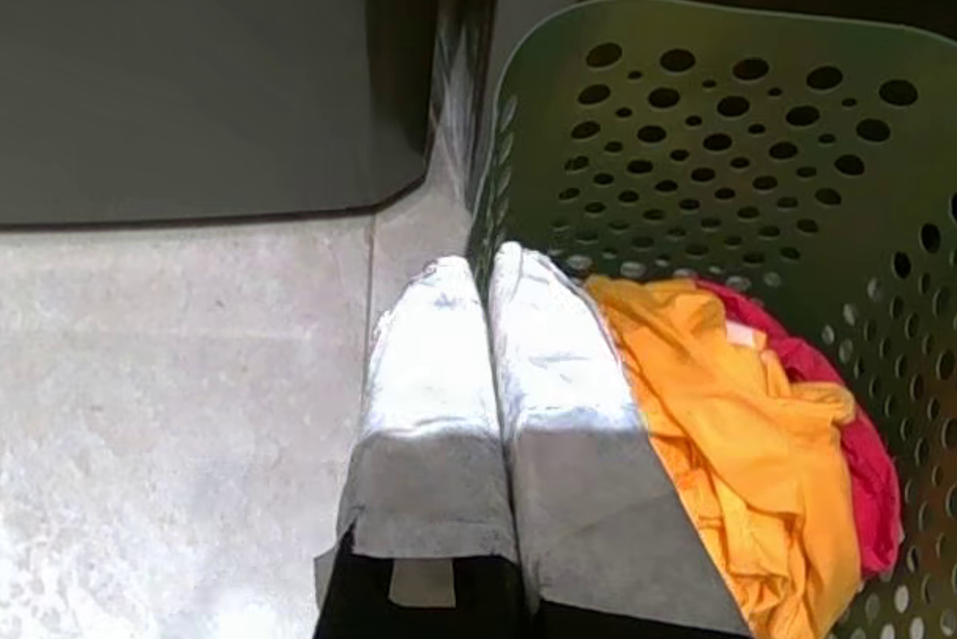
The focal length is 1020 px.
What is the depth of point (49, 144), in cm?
69.5
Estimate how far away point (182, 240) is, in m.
0.804
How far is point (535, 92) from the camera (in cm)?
54.6
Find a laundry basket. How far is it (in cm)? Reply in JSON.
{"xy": [806, 160], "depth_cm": 59.8}
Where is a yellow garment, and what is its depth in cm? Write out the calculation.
Pixel: (743, 423)
Edges: (679, 280), (847, 607)
Size in pixels = sqrt((847 - 679)**2 + (607 - 280)**2) = 368 px
Physical size ~ 20.0 cm
Depth = focal length * physical size / size in pixels = 1020 * 20.0 / 368 = 55.4 cm
